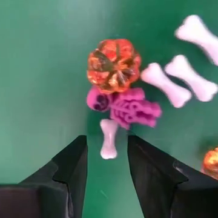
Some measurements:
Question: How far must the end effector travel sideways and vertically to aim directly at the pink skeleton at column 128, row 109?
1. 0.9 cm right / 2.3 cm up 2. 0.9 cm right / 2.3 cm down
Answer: 1

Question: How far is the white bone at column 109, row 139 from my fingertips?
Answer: 0.3 cm

